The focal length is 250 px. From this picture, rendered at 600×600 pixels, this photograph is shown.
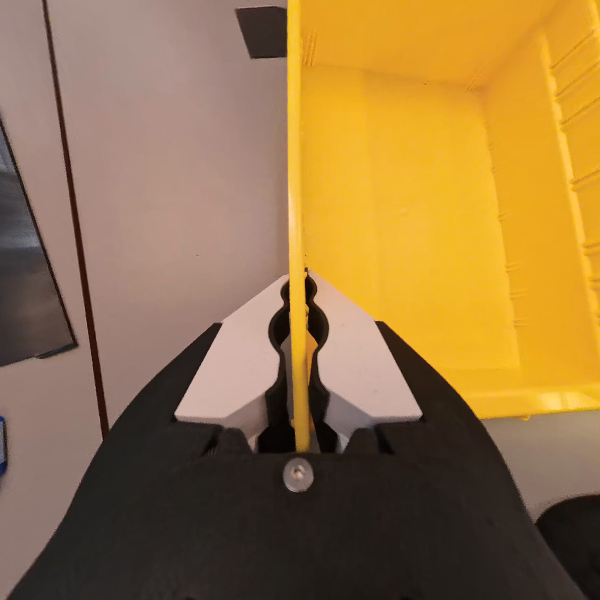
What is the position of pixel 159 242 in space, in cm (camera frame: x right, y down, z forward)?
(-10.5, -4.3, 18.8)

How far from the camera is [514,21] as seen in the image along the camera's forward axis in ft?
0.62

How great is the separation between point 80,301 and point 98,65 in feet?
0.60

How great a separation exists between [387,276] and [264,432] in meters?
0.15

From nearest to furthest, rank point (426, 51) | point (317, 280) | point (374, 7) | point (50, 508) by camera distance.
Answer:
point (317, 280), point (50, 508), point (374, 7), point (426, 51)

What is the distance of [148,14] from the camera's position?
0.21 meters

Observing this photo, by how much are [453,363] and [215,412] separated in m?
0.20

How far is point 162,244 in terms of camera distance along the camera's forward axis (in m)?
0.19

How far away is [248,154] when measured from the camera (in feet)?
0.67

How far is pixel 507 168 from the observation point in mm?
213

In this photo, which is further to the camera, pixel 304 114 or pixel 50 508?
pixel 304 114

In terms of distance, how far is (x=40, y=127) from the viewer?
0.19 metres

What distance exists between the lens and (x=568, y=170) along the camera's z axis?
0.577 ft

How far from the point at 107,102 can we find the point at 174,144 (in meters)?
0.06

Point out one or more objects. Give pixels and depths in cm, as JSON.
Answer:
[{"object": "yellow plastic bin", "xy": [406, 227], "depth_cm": 20.8}, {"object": "pale table", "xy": [178, 162], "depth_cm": 19.5}]

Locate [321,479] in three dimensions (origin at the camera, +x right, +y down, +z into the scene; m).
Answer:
(0.004, 0.035, 0.049)

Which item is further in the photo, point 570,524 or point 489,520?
point 570,524

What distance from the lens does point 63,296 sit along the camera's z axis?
0.579 ft
